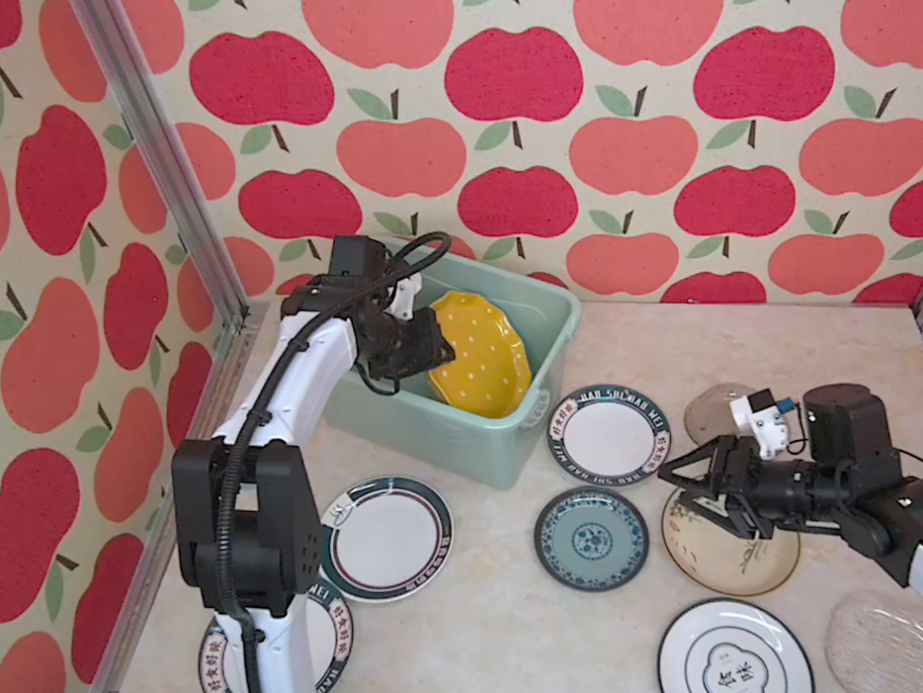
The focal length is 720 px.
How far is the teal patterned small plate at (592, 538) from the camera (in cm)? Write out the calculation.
True span ≈ 14.4 cm
Opposite edges: (553, 499), (630, 576)
Apparent span = √((630 - 553)² + (576 - 499)²) = 109 px
Distance = focal length · true span / apparent span = 720 · 14.4 / 109 = 95.1 cm
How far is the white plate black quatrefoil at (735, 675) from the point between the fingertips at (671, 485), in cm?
25.8
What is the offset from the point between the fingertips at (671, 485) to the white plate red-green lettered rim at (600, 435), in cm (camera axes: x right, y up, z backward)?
-5.2, 3.0, -29.9
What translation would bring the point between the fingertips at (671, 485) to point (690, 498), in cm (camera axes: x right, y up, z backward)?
2.2, -1.6, -1.1
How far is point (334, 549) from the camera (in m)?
0.945
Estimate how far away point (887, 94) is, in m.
0.988
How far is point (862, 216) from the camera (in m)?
1.142
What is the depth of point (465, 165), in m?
1.073
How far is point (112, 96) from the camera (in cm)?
93.5
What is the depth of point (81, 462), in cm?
86.1
